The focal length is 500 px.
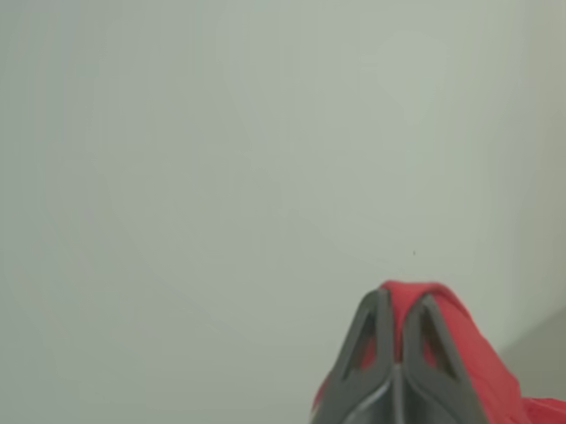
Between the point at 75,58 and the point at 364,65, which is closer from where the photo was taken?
the point at 75,58

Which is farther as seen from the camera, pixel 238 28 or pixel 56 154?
pixel 238 28

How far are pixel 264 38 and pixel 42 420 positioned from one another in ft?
1.575

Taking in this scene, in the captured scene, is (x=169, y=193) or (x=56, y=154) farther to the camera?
(x=169, y=193)

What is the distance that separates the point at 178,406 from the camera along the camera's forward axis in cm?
57.0

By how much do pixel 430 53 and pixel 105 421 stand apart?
2.402ft

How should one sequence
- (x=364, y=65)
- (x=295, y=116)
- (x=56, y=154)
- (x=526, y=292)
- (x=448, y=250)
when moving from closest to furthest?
(x=56, y=154), (x=295, y=116), (x=364, y=65), (x=448, y=250), (x=526, y=292)

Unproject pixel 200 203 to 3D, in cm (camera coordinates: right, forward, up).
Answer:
(-8.9, 60.1, 0.9)

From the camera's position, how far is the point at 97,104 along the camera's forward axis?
0.543m

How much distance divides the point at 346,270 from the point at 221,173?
0.757 ft

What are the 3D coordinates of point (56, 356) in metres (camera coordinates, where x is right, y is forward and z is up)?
(-0.204, 0.508, -0.134)

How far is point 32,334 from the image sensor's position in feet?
1.637

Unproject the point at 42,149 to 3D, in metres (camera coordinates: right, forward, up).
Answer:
(-0.213, 0.514, 0.056)

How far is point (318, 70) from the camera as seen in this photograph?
711 millimetres

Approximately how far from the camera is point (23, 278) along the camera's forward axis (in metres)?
0.499

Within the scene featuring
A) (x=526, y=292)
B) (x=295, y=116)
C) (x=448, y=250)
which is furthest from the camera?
(x=526, y=292)

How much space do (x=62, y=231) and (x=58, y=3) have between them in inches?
8.42

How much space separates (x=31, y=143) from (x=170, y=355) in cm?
24.6

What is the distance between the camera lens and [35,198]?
507 millimetres

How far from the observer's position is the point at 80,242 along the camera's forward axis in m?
0.527

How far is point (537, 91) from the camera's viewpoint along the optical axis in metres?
1.117

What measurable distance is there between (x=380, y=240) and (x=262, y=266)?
21.7cm

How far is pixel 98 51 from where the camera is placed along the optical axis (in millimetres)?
546
